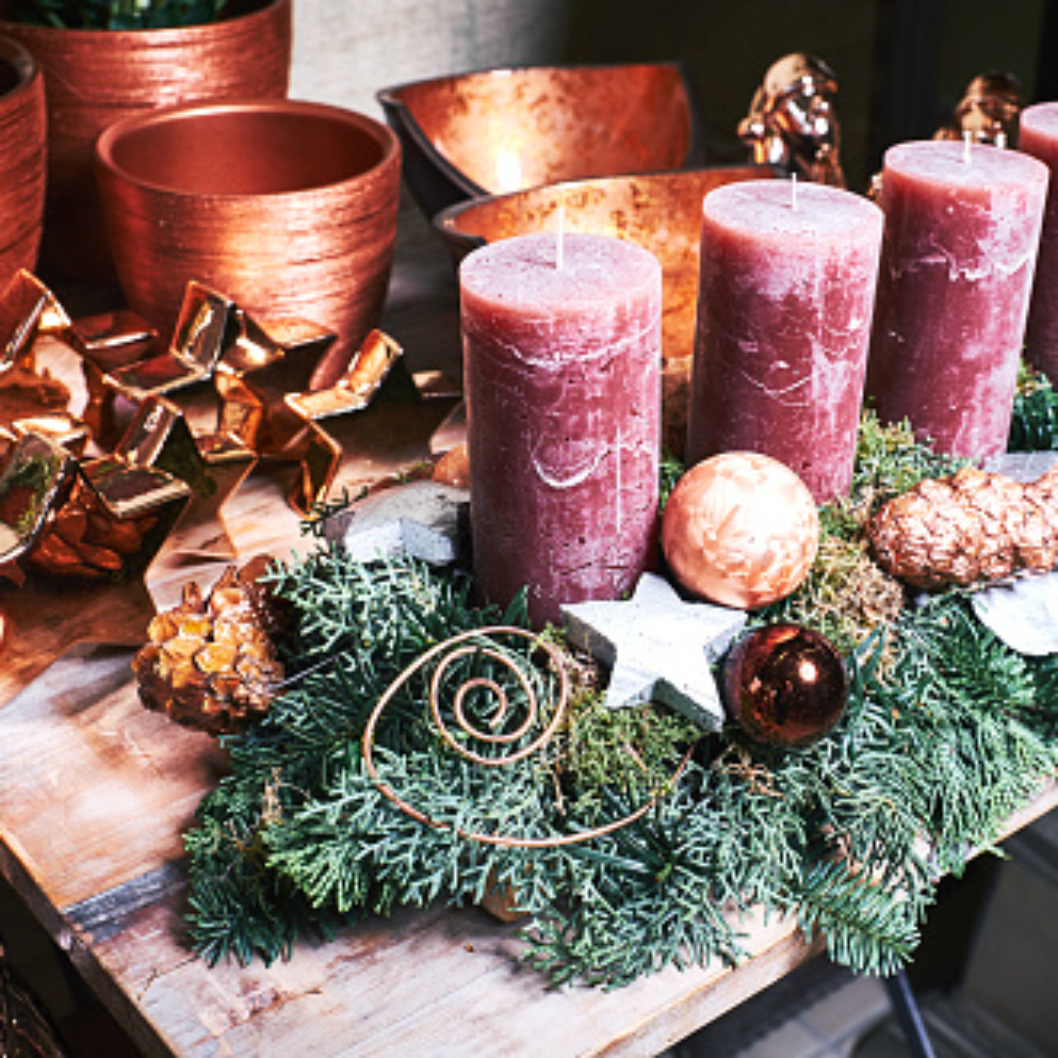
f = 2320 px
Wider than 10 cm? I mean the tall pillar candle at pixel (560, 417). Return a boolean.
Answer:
false
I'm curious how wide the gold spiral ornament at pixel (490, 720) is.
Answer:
about 9.2 cm
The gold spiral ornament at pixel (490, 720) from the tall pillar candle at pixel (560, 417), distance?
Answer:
about 10.2 cm
